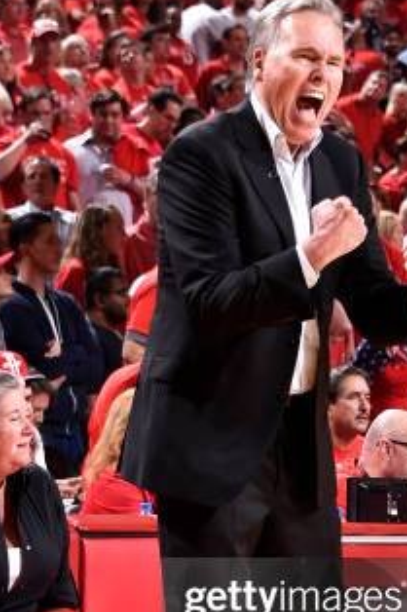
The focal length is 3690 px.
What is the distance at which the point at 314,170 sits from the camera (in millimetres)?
6919

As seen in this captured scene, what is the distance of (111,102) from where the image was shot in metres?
19.3

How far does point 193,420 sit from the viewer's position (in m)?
6.54

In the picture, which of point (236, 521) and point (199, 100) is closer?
point (236, 521)

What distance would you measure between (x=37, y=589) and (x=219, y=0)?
1745cm

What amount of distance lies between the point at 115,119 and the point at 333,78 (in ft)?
41.9

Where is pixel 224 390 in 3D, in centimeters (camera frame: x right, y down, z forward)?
(4, 15, 653)

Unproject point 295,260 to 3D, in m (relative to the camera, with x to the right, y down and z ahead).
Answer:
(0.16, -0.08, 6.31)

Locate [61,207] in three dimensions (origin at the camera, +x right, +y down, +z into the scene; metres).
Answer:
(-0.72, -0.49, 18.61)

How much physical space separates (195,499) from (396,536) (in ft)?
11.4

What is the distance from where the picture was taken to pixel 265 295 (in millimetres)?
6294

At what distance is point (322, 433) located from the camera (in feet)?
22.1

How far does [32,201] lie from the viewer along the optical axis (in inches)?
661

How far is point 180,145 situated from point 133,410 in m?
0.49

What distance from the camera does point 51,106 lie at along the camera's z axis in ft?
65.3

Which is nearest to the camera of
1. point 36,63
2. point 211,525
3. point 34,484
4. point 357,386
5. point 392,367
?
point 211,525

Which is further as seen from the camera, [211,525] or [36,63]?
[36,63]

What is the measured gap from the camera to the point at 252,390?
21.4 feet

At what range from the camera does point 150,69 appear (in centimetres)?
2259

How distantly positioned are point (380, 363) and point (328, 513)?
862cm

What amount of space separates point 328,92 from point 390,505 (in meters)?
3.79

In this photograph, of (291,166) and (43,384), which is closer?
(291,166)

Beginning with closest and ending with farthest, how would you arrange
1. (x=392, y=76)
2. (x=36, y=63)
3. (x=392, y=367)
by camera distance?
(x=392, y=367) < (x=36, y=63) < (x=392, y=76)
